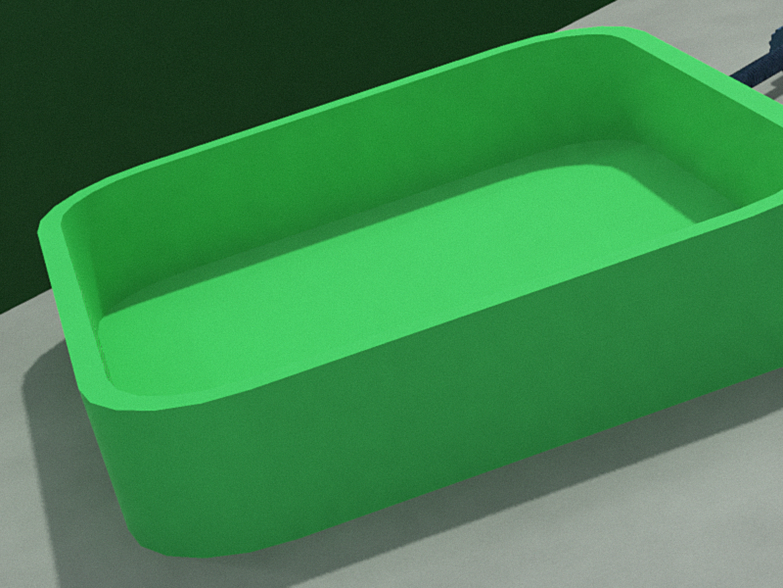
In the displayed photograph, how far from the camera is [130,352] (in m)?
0.681

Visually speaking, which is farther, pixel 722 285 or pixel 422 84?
pixel 422 84

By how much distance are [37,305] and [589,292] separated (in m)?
0.287

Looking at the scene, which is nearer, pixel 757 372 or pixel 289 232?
pixel 757 372

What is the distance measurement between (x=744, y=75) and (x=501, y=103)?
0.084 metres

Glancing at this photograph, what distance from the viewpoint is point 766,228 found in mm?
538

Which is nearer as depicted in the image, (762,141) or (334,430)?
(334,430)

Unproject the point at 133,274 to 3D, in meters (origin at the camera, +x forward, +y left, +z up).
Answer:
(0.733, 0.087, 0.006)

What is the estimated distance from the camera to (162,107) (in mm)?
1071

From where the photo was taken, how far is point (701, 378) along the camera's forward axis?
54.5cm

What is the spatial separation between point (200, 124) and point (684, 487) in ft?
2.028

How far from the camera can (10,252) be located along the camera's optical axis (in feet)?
3.366

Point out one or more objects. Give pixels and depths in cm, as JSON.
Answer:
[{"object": "bolt", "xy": [763, 64], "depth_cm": 75.0}]

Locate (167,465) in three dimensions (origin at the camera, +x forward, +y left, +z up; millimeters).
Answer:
(530, 55, -42)

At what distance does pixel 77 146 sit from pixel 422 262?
39.7cm

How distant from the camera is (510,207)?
27.99 inches

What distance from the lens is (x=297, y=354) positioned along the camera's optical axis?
0.641 meters

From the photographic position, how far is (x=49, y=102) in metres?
1.030
